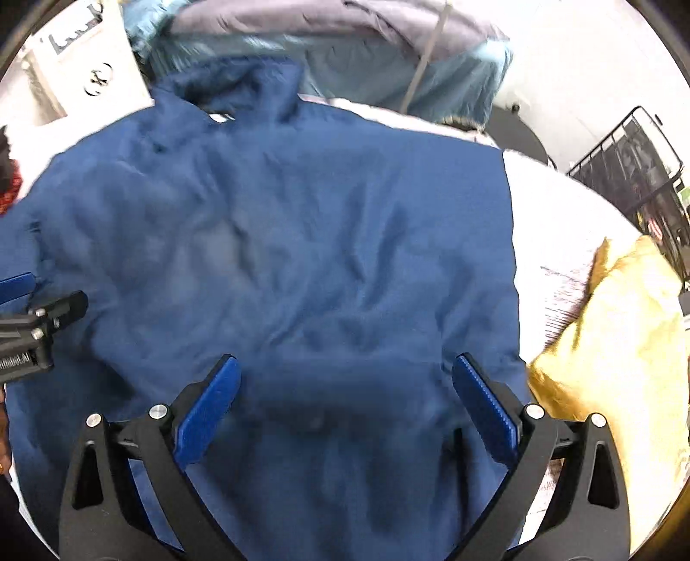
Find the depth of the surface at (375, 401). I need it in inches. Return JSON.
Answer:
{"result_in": 5.1}
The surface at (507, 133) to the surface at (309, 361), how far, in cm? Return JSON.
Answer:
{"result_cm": 91.5}
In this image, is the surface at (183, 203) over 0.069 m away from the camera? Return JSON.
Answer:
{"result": true}
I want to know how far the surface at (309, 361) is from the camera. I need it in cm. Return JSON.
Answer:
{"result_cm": 14.0}
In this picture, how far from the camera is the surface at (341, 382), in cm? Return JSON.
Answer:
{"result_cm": 13.4}
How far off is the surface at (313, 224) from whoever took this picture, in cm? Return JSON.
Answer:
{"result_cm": 17.3}
